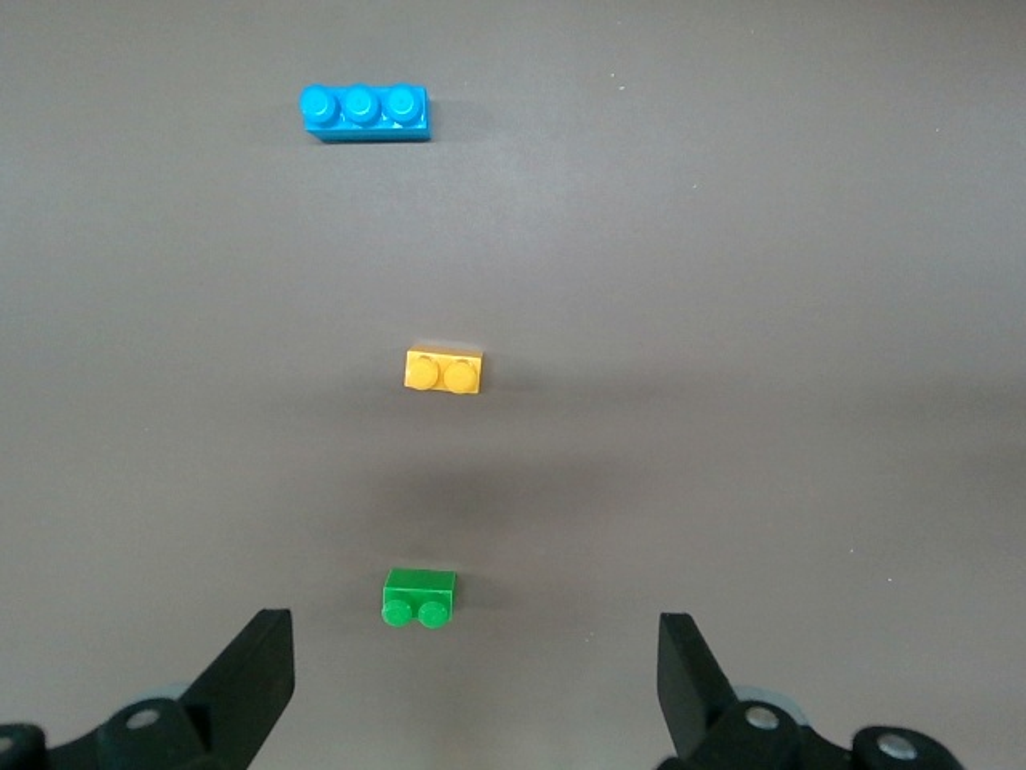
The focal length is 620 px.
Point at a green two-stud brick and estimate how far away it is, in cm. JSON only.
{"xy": [422, 594], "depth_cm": 56.3}
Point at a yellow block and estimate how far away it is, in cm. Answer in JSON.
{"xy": [446, 369], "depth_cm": 51.9}
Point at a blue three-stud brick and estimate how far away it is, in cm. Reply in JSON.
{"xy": [340, 113], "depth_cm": 47.4}
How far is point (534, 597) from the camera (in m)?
0.61
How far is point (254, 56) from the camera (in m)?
0.50
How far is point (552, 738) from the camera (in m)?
0.64
